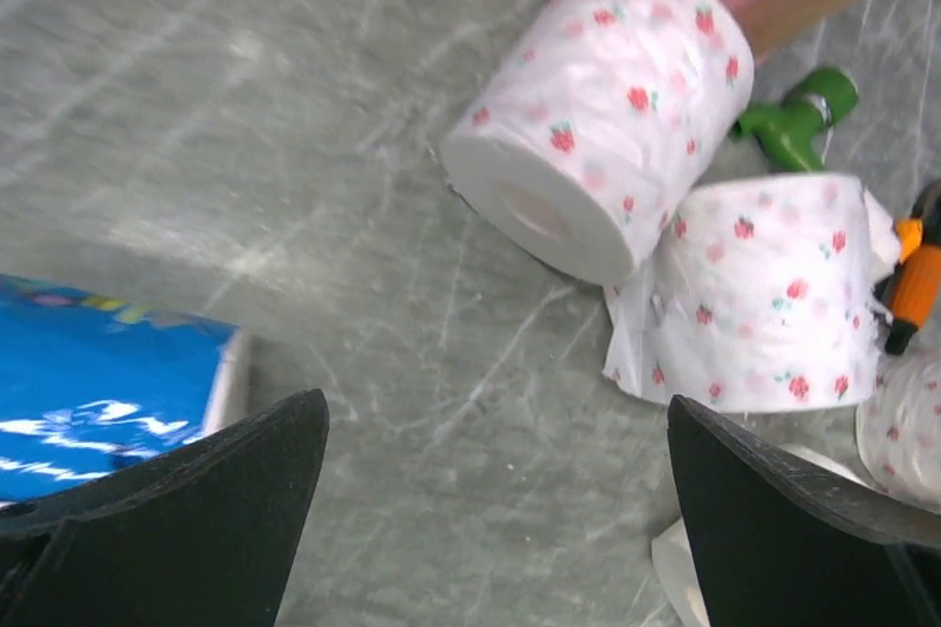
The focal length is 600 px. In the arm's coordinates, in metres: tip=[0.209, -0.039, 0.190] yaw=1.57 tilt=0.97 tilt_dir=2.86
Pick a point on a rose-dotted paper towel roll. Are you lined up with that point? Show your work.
Rose-dotted paper towel roll: at (576, 152)
Spot straight below the gripper: (379, 376)
Offset right in the image ≈ 0.059 m
Offset up in the image ≈ 0.095 m
Image right, in the arm's axes = (cos(yaw), sin(yaw)) = (cos(1.57), sin(1.57)) = (0.001, 1.000)
Image up, in the arm's axes = (-sin(yaw), cos(yaw)) = (-1.000, 0.001)
Move = offset right × image right + offset up × image up = 0.059 × (0.001, 1.000) + 0.095 × (-1.000, 0.001) = (-0.095, 0.059) m
Goal = tip + move = (0.209, -0.039) + (-0.095, 0.059) = (0.114, 0.020) m
Distance to move = √((-0.095)² + 0.059²) = 0.112 m
Lined up (within 0.02 m)? 0.112 ≥ 0.02, so no
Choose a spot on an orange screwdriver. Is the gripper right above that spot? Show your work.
Orange screwdriver: at (923, 270)
Spot straight below the gripper: (379, 376)
Offset right in the image ≈ 0.373 m
Offset up in the image ≈ 0.075 m
Image right, in the arm's axes = (cos(yaw), sin(yaw)) = (cos(1.57), sin(1.57)) = (0.001, 1.000)
Image up, in the arm's axes = (-sin(yaw), cos(yaw)) = (-1.000, 0.001)
Move = offset right × image right + offset up × image up = 0.373 × (0.001, 1.000) + 0.075 × (-1.000, 0.001) = (-0.075, 0.373) m
Goal = tip + move = (0.209, -0.039) + (-0.075, 0.373) = (0.134, 0.334) m
Distance to move = √((-0.075)² + 0.373²) = 0.380 m
Lined up (within 0.02 m)? 0.380 ≥ 0.02, so no
